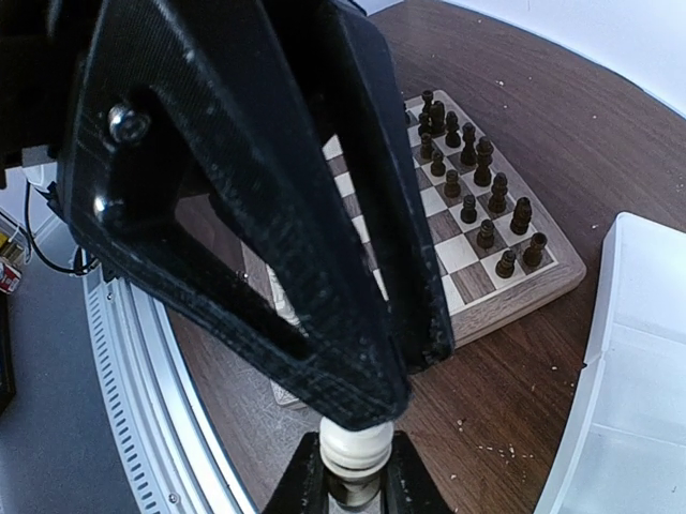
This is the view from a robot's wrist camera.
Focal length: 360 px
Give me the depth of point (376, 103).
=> 68 mm
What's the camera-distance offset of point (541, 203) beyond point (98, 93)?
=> 265 mm
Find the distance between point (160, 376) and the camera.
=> 341 mm
